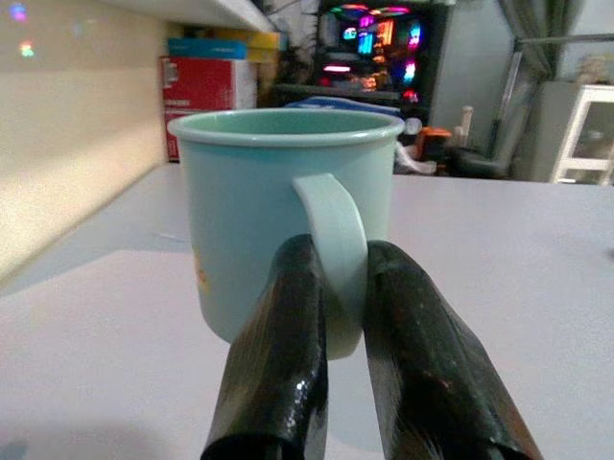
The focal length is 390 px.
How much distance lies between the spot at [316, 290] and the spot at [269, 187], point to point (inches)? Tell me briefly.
Straight line: 1.8 inches.

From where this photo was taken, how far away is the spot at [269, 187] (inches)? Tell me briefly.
4.2 inches, roughly.

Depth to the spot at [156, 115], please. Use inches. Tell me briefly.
I'd say 31.4 inches.

